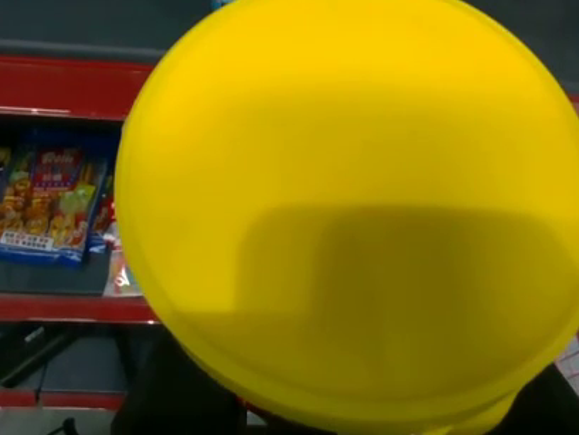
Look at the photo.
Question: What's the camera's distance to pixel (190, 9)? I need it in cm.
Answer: 37.6 cm

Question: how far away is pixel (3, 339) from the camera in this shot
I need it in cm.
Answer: 98.8 cm

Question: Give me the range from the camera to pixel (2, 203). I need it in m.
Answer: 0.711 m

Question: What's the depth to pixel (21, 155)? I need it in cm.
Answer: 75.8 cm

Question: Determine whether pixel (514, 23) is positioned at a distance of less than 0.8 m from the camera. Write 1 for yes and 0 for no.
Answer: 1

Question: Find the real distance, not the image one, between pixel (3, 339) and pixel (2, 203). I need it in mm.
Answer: 428 mm

